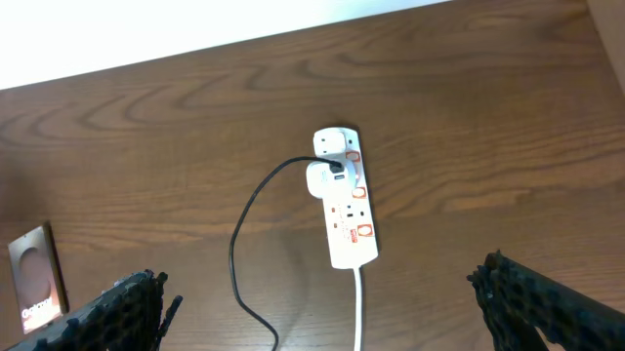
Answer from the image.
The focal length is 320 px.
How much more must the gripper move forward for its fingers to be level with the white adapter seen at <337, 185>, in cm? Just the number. 31.3
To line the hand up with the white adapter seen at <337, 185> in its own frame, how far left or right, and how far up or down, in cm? right: 3.6; down: 12.2
